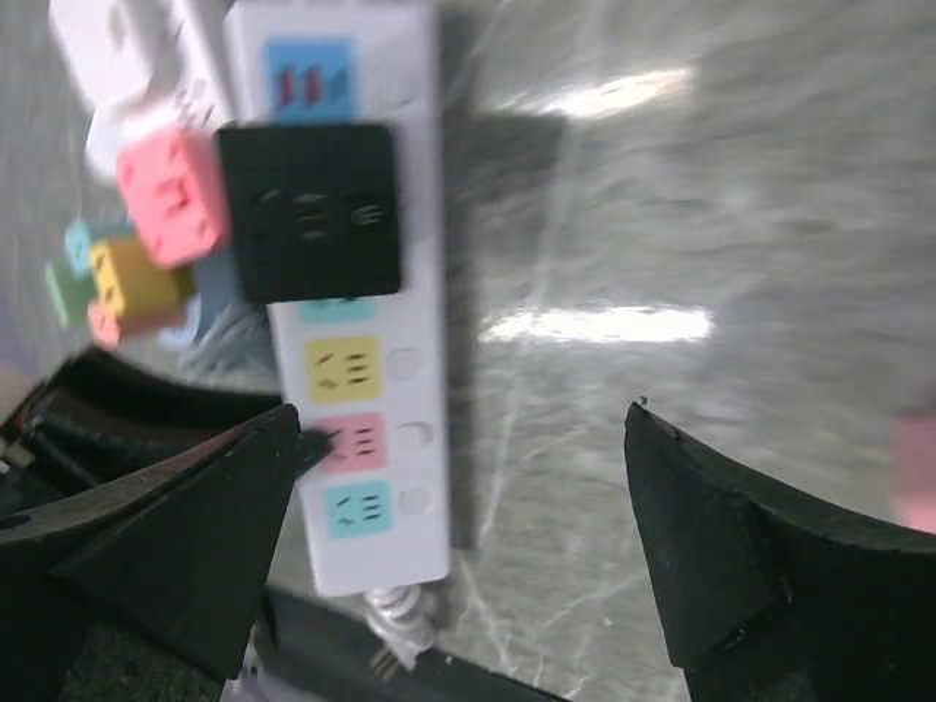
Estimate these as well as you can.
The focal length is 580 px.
Q: Suppose a cable pulls the white power strip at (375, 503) and the black plug adapter toward the lens at the same speed. Does the white power strip arrive first?
A: no
Q: Which of left or right would make the claim 'the white power strip isn't on the gripper's ___' a lie, judging by the camera view?
A: left
Q: Rotate this image 180 degrees: would the white power strip then appear lower than the black plug adapter?
A: no
Q: If this image were split down the middle into two tiles, which tile would lack the black plug adapter, right or left?
A: right
Q: Pushing it away from the image centre, which direction does the black plug adapter go: right or left?
A: left
